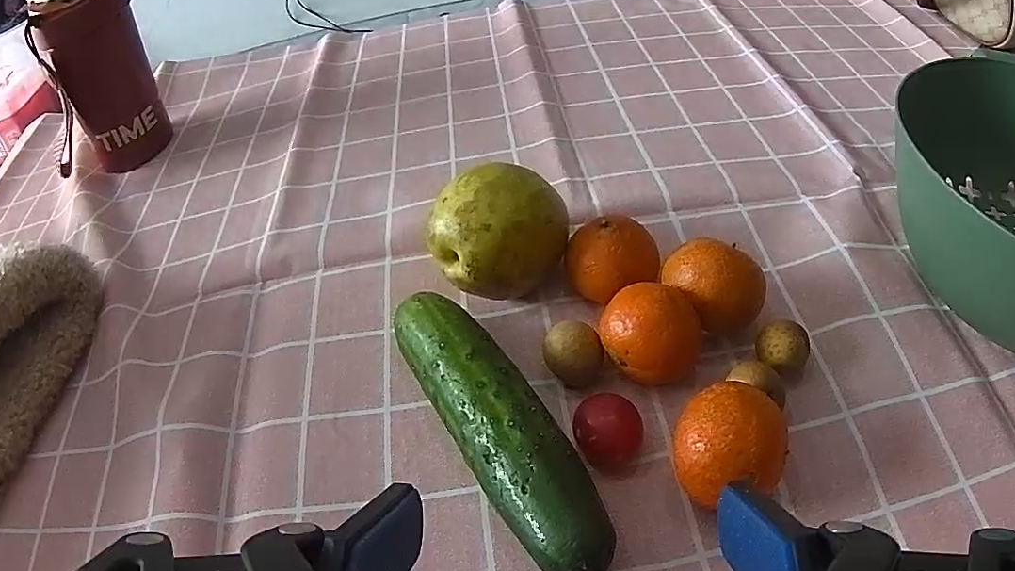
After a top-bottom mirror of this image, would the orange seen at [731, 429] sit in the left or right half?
Right
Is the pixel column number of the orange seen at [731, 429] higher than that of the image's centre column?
Yes
